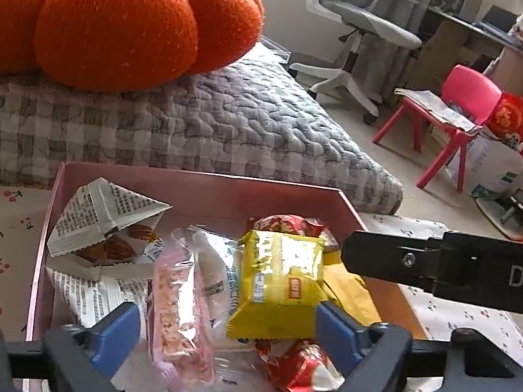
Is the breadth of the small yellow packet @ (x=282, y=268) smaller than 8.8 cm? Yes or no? yes
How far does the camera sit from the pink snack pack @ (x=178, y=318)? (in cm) 19.1 cm
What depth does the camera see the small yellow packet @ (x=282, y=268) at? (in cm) 24.0 cm
